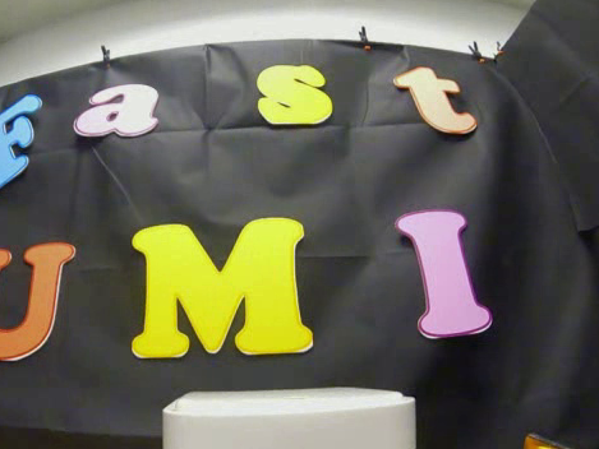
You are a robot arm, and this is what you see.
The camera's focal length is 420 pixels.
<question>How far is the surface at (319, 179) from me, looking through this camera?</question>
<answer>That's 85.5 cm.</answer>
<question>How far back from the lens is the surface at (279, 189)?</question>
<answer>Roughly 83.3 cm.</answer>
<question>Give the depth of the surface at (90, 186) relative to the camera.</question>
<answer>It's roughly 80.3 cm from the lens.</answer>
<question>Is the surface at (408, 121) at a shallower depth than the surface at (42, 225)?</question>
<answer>no</answer>
